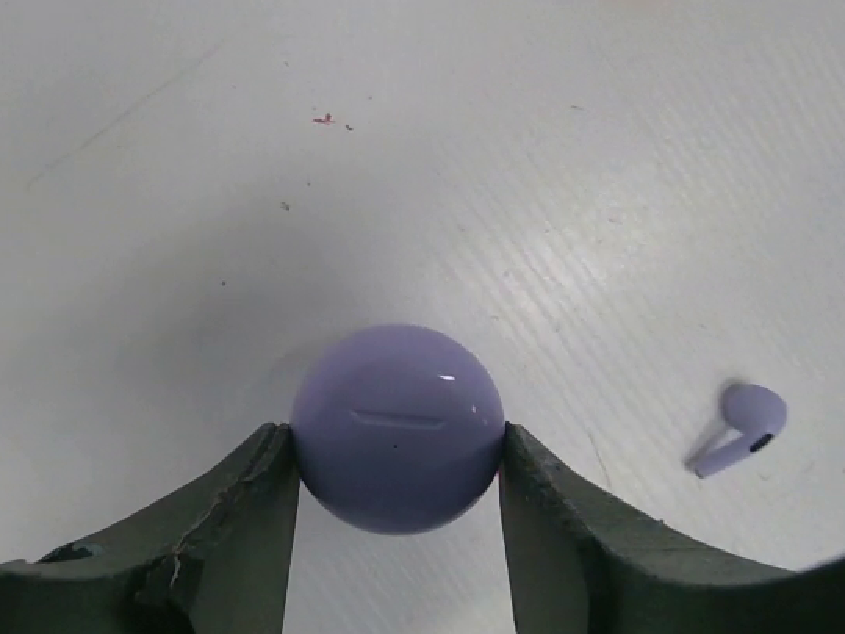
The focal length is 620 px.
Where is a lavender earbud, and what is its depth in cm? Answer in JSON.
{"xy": [755, 412], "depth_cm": 18.5}
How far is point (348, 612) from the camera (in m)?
0.19
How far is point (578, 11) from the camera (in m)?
0.18
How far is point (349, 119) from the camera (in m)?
0.18
